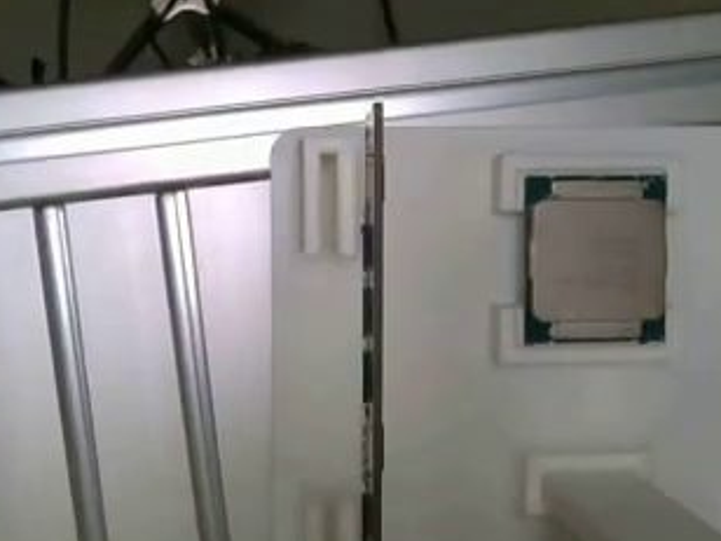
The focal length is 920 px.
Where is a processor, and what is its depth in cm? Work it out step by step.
Location: (593, 258)
Edges: (594, 174), (594, 343)
Size in pixels = 343 - 174 = 169 px
Actual size ≈ 5.3 cm
Depth = focal length × actual size / size in pixels = 920 × 5.3 / 169 = 28.9 cm
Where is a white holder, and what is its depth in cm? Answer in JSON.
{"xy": [450, 420], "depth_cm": 29.5}
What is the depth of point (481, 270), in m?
0.29
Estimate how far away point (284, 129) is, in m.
0.30
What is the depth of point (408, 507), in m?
0.30
